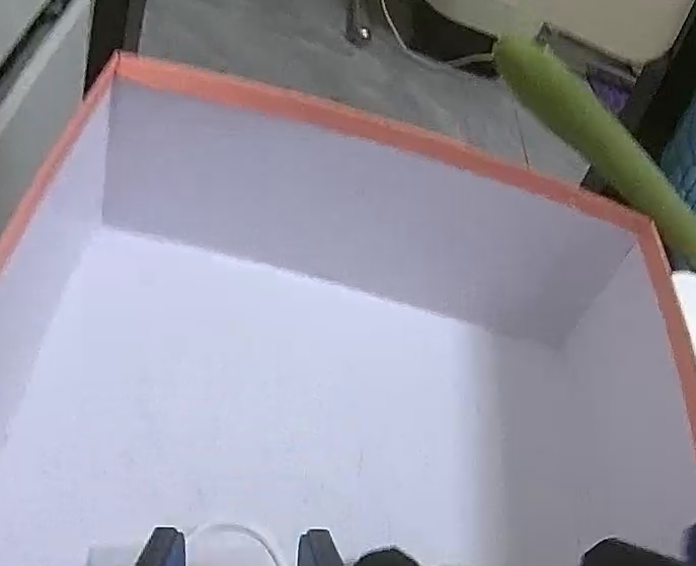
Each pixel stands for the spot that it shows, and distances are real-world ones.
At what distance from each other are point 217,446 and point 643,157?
0.28 m

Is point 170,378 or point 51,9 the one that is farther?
point 51,9

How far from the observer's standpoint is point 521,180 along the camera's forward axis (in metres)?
0.40

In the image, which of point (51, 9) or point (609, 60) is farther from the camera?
point (51, 9)

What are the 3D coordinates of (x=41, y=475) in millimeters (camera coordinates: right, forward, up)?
(-138, 316, -86)

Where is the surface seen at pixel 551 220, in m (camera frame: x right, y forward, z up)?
(0.114, 0.414, 0.036)

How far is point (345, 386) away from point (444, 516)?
89mm

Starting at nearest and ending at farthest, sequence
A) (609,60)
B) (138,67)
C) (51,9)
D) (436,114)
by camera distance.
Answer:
(138,67) → (609,60) → (51,9) → (436,114)

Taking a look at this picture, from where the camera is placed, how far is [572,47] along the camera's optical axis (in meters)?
0.41

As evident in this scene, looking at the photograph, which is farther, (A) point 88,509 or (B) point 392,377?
(B) point 392,377

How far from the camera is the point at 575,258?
429 mm

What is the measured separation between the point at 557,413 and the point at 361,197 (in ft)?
0.58

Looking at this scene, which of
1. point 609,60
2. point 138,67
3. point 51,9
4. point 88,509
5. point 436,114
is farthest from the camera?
point 436,114

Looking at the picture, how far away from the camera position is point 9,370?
1.010 feet

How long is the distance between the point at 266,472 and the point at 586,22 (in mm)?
299

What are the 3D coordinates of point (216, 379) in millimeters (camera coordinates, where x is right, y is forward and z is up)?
(-68, 387, -50)

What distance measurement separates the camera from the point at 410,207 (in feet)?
1.37

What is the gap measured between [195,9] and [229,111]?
1.31 m

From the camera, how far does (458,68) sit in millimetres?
1720

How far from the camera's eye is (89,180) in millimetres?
373

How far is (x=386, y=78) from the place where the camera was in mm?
1592

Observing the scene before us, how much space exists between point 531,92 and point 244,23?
1.33m

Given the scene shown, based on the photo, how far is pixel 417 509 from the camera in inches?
14.70
